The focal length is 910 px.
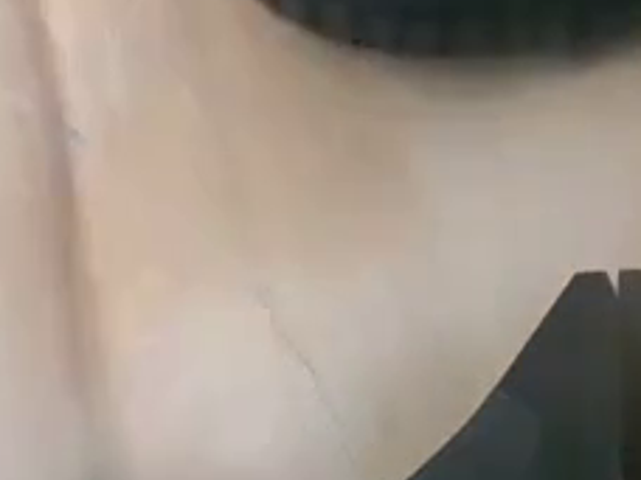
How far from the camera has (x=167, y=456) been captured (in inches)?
4.87

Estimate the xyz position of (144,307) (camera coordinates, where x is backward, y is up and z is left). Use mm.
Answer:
(-128, -8, 22)

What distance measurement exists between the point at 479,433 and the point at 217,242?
0.068 metres

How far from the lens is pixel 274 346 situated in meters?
0.125

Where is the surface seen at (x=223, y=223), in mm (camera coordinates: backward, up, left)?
(-129, 3, 12)

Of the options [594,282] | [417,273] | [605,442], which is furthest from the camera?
[417,273]

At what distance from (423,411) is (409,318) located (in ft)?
0.039

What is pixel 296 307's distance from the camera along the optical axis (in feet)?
0.411

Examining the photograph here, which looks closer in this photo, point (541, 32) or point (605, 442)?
point (605, 442)

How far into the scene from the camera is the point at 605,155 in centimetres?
12.3

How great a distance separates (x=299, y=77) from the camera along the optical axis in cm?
13.3

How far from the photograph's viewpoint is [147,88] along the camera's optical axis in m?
0.136

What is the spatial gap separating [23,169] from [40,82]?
13 millimetres

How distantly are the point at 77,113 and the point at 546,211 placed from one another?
6.7cm

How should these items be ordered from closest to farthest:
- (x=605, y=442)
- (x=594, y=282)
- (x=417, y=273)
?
(x=605, y=442), (x=594, y=282), (x=417, y=273)

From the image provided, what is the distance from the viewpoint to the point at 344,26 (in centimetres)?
12.5

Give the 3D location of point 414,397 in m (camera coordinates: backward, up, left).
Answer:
(-0.120, -0.020, -0.013)

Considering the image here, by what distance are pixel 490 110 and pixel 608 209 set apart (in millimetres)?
22

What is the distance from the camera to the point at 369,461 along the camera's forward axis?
11.9cm

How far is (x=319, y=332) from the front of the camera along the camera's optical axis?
12.4 centimetres

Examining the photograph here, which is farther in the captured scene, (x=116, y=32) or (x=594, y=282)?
(x=116, y=32)

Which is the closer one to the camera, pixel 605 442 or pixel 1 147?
pixel 605 442

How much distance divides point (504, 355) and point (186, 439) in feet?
0.135
